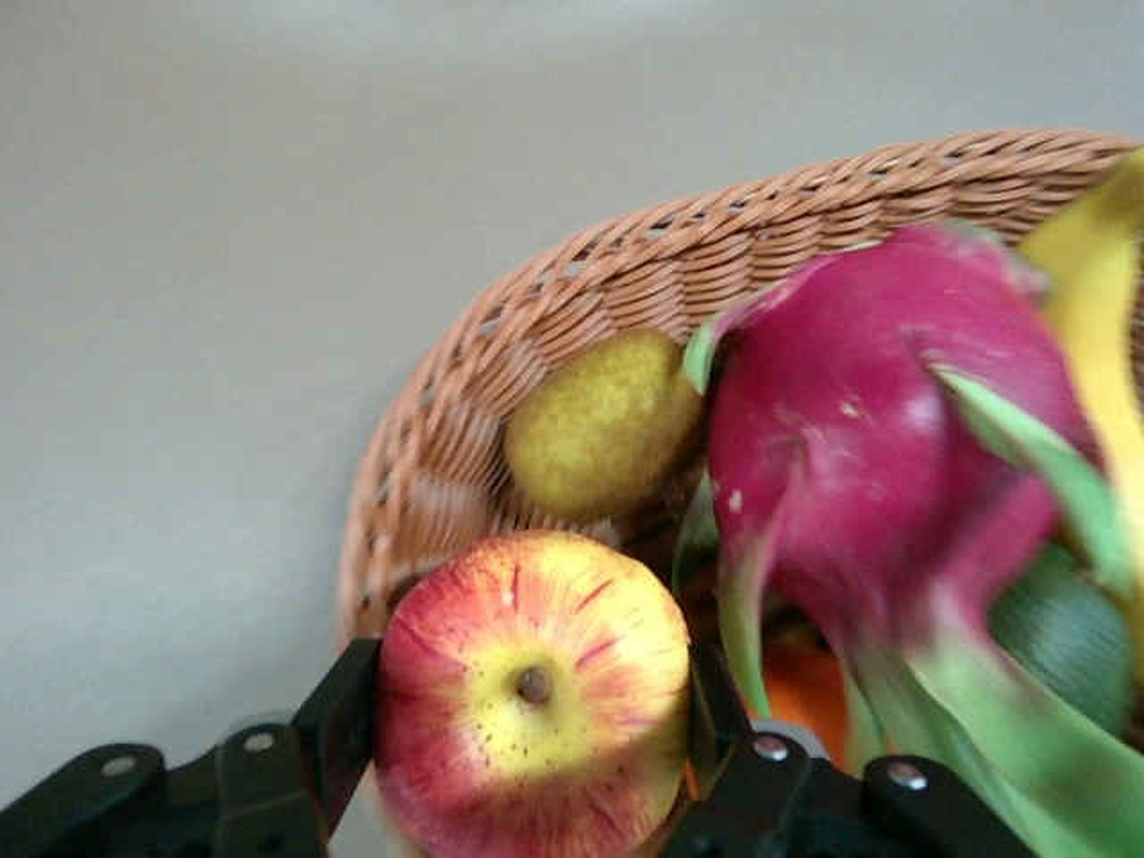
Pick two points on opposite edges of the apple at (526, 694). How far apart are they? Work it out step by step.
Real size: about 6.0 cm
Endpoints: (378, 694), (687, 694)
Size in the image = 687 - 378 = 309 px
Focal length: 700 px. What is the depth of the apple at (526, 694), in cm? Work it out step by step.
Depth = focal length * real size / size in the image = 700 * 6.0 / 309 = 13.6 cm
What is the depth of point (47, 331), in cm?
25.7
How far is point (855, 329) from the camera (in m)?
0.18
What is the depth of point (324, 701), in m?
0.13
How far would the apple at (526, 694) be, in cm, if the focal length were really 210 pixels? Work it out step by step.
Depth = focal length * real size / size in the image = 210 * 6.0 / 309 = 4.1 cm
